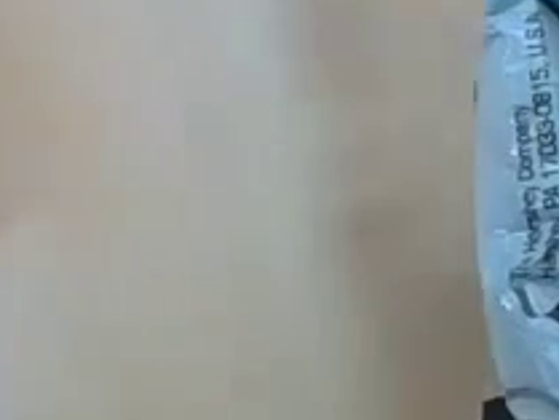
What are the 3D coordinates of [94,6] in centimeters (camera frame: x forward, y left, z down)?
(14.4, 2.6, -3.0)

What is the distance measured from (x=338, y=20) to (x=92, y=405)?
2.68 inches

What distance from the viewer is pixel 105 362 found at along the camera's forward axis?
13.7cm

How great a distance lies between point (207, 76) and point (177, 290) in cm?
3.2

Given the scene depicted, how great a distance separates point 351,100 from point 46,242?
0.05 m

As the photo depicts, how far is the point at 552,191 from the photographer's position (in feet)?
0.27

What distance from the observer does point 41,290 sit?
0.460ft

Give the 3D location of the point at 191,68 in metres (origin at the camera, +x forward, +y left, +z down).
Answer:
(0.140, 0.012, -0.021)

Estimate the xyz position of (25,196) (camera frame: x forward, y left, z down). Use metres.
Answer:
(0.143, 0.037, -0.001)

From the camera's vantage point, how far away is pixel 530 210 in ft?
0.27

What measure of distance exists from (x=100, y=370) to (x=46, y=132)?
0.04m

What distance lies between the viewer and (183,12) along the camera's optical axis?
14.1cm

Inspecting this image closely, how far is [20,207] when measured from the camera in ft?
0.47

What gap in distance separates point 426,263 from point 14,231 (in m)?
0.06

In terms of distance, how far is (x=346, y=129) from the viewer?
133mm

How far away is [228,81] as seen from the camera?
13.8cm

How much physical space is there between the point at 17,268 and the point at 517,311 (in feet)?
0.28

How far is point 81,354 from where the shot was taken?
13.8 cm
